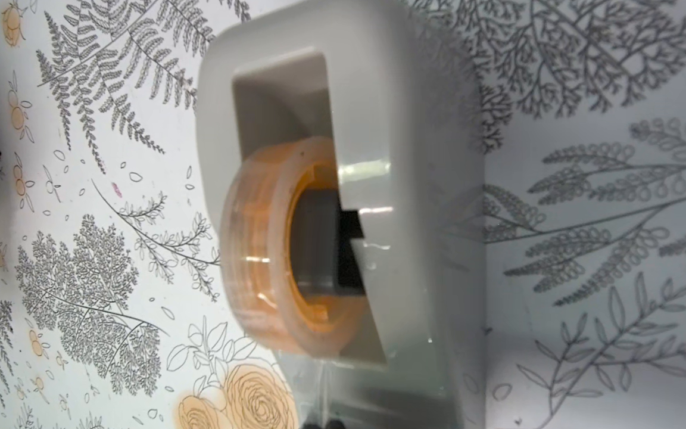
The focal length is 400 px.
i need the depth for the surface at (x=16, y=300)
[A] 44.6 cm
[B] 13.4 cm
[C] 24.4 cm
C
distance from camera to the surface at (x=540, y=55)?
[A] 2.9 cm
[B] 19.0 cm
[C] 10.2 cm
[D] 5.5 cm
C
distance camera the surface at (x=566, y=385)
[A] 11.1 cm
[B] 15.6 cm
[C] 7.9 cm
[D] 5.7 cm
A
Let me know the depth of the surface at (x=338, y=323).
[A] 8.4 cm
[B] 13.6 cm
A
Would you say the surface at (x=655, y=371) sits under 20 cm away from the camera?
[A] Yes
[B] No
A
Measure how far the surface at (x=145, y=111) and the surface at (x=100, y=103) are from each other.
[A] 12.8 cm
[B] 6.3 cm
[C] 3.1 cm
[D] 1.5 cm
C
